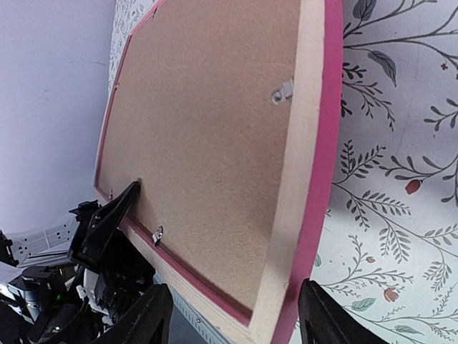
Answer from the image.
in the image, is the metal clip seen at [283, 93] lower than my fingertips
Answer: no
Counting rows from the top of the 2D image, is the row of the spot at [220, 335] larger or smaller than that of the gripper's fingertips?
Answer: larger
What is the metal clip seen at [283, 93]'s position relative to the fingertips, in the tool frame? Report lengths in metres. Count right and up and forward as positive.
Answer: (+0.026, +0.072, +0.062)
